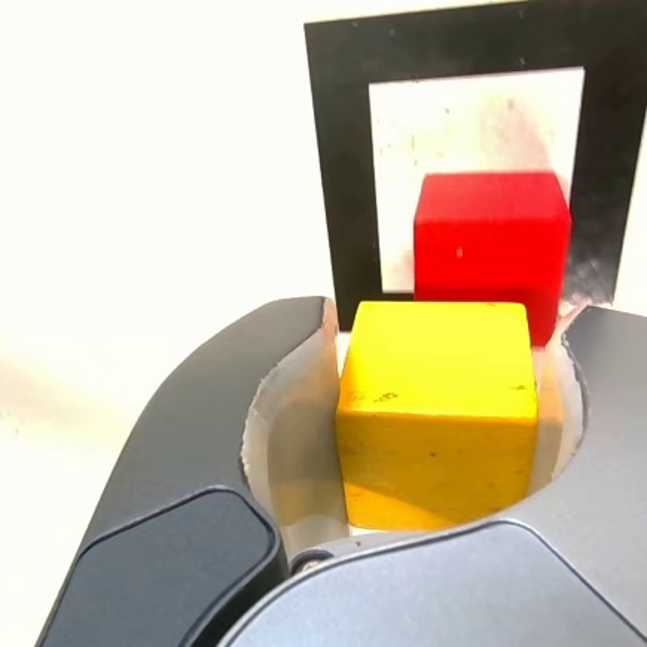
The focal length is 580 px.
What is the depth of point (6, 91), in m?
0.200
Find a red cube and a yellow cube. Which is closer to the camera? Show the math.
Red cube: at (493, 246), depth: about 15.2 cm
Yellow cube: at (435, 411), depth: about 11.2 cm
Depths: 11.2 < 15.2
Answer: yellow cube
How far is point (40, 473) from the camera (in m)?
0.320
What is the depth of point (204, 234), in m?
0.216
